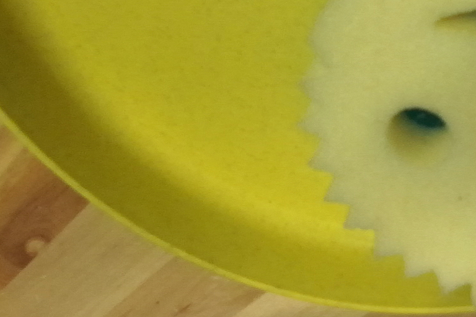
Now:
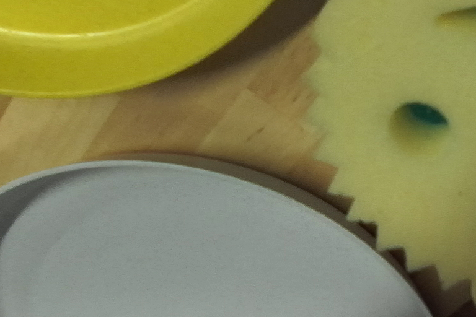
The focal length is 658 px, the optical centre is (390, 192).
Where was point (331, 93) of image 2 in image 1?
moved
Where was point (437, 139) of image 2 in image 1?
moved
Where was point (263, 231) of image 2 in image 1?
out of view
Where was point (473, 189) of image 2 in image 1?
moved
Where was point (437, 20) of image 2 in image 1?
moved
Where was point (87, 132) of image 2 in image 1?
[355, 312]
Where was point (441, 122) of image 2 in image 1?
moved
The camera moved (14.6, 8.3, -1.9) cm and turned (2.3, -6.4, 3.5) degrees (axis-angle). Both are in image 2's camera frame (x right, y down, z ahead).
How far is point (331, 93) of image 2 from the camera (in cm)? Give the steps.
In image 1: it moved, so can't triangulate
Depth by eye ≈ 15.7 cm
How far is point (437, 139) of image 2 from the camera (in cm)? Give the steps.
In image 1: it moved, so can't triangulate
Depth by eye ≈ 16.3 cm
